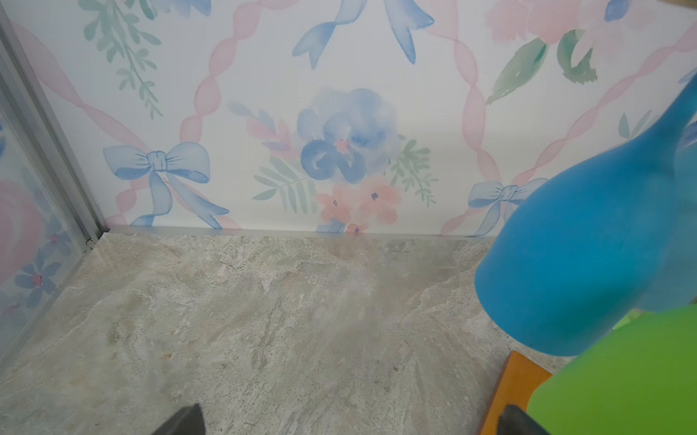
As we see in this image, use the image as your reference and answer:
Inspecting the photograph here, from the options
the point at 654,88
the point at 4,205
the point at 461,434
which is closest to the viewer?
the point at 461,434

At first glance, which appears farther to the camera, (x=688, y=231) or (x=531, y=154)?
(x=531, y=154)

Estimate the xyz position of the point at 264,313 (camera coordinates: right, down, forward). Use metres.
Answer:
(-0.109, 0.118, 0.389)

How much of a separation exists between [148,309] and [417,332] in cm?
34.3

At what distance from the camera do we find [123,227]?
0.51 metres

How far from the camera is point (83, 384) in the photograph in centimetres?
30.2

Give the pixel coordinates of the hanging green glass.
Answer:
[677, 416]

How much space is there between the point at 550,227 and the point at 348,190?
14.58 inches

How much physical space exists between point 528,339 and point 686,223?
0.13 m

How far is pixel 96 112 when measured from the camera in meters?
0.41

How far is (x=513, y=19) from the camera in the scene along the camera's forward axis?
407 millimetres

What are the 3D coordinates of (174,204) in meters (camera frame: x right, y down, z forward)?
(-0.279, -0.016, 0.498)

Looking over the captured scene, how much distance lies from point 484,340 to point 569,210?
0.954 ft

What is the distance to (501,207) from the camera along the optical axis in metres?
0.56

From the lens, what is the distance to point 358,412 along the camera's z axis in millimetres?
307

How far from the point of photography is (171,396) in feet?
0.98

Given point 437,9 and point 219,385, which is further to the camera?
point 437,9

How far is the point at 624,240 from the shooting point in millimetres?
145
